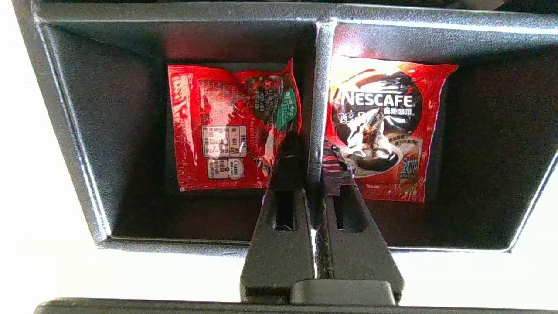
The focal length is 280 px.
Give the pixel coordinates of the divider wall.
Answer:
(320,78)

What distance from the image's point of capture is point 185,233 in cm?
13.1

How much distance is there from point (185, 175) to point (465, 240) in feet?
0.514

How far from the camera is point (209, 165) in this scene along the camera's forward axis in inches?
6.69

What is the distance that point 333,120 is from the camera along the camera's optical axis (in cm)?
16.6

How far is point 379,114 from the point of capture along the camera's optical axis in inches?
6.56

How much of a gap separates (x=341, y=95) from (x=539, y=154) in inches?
3.73

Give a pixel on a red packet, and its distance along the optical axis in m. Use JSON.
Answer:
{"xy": [226, 131], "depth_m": 0.166}

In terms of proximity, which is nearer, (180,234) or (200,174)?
(180,234)

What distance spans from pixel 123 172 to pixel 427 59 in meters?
0.167

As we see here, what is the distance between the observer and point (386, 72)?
16.1 cm

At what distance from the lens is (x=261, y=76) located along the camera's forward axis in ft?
0.527

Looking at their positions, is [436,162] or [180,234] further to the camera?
[436,162]

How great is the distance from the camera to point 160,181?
17.0 centimetres

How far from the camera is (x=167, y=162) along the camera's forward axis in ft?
0.569

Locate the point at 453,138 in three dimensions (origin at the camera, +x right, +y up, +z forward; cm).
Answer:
(10.5, 1.1, 17.0)

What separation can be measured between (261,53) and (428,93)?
10.1 centimetres

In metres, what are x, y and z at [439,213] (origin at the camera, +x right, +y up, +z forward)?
(0.094, -0.033, 0.165)
